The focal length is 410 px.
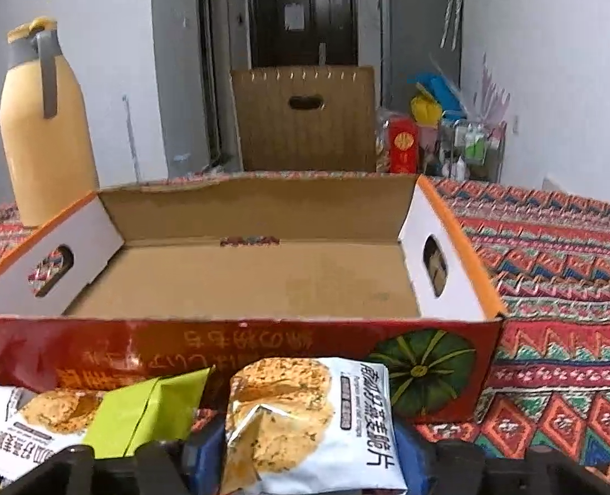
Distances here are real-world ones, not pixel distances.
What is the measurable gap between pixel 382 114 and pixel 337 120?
912 millimetres

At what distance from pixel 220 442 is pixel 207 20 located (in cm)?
387.7

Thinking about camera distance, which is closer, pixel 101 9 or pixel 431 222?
pixel 431 222

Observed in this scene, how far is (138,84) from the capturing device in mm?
2481

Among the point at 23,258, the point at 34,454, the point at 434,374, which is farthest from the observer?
the point at 23,258

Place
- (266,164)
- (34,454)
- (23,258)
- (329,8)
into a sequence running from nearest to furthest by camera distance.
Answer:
(34,454) → (23,258) → (266,164) → (329,8)

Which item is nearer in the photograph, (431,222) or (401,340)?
(401,340)

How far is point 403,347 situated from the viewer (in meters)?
0.172

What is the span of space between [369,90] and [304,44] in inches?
146.36

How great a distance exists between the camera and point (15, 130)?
465 mm

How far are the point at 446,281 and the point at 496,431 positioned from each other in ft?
0.318

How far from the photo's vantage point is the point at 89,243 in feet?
1.179

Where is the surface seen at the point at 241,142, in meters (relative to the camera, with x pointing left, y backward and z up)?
(0.168, -1.077, 0.283)

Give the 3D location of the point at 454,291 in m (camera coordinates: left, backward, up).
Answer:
(-0.086, -0.229, -0.024)

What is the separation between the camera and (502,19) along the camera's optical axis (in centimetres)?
166.4

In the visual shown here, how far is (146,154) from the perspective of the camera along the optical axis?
2.697m

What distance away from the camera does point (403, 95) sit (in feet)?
9.001

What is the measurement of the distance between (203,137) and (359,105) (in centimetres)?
256.0

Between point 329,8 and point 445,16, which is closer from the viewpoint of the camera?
point 445,16

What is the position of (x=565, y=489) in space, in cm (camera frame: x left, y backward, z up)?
(-5.6, -6.4, -4.8)

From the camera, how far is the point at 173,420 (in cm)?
13.9

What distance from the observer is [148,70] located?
2438 millimetres

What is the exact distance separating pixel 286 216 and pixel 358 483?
11.93 inches
